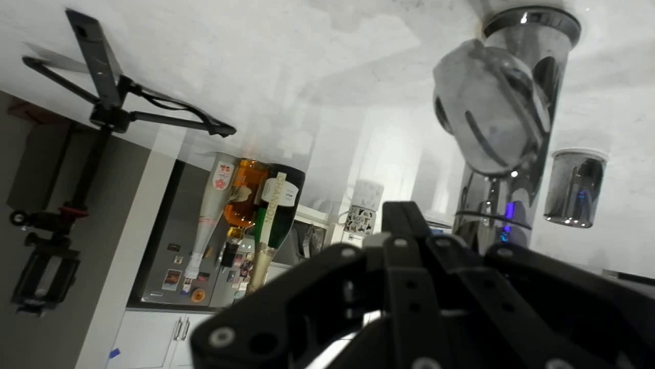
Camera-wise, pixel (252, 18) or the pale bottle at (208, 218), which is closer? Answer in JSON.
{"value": "pixel (252, 18)"}

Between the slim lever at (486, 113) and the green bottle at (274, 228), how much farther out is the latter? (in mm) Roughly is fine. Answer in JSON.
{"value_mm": 701}

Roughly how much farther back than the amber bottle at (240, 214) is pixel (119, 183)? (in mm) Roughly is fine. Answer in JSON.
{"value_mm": 1594}

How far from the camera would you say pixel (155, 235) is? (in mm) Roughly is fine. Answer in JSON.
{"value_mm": 2563}

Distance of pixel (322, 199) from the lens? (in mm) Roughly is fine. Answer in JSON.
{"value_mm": 1232}

